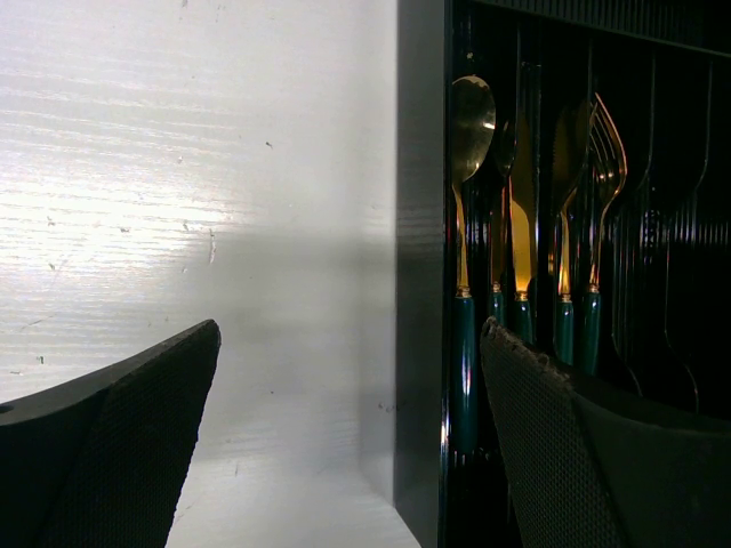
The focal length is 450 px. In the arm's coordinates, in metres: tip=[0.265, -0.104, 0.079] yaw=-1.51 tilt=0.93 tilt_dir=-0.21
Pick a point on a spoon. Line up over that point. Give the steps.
Spoon: pixel (473, 103)
Going straight down, the gripper lands at: (303, 312)
Gap right in the picture ≈ 0.068 m
Gap up in the picture ≈ 0.095 m
Picture right, in the arm's axes = (cos(yaw), sin(yaw)) = (cos(-1.51), sin(-1.51)) = (0.061, -0.998)
Picture up, in the arm's axes = (-sin(yaw), cos(yaw)) = (0.998, 0.061)
Move = gap right * picture right + gap up * picture up = 0.068 * (0.061, -0.998) + 0.095 * (0.998, 0.061) = (0.099, -0.062) m
Target = tip + move = (0.265, -0.104) + (0.099, -0.062) = (0.364, -0.166) m
Length of the move = sqrt(0.099^2 + (-0.062)^2) = 0.117 m
Already lined up (within 0.02 m)? 0.117 >= 0.02, so no
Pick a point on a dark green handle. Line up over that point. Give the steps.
Dark green handle: pixel (465, 419)
Going straight down, the gripper lands at: (303, 312)
Gap right in the picture ≈ 0.080 m
Gap up in the picture ≈ -0.054 m
Picture right, in the arm's axes = (cos(yaw), sin(yaw)) = (cos(-1.51), sin(-1.51)) = (0.061, -0.998)
Picture up, in the arm's axes = (-sin(yaw), cos(yaw)) = (0.998, 0.061)
Move = gap right * picture right + gap up * picture up = 0.080 * (0.061, -0.998) + (-0.054) * (0.998, 0.061) = (-0.049, -0.083) m
Target = tip + move = (0.265, -0.104) + (-0.049, -0.083) = (0.216, -0.187) m
Length of the move = sqrt((-0.049)^2 + (-0.083)^2) = 0.096 m
Already lined up (within 0.02 m)? 0.096 >= 0.02, so no
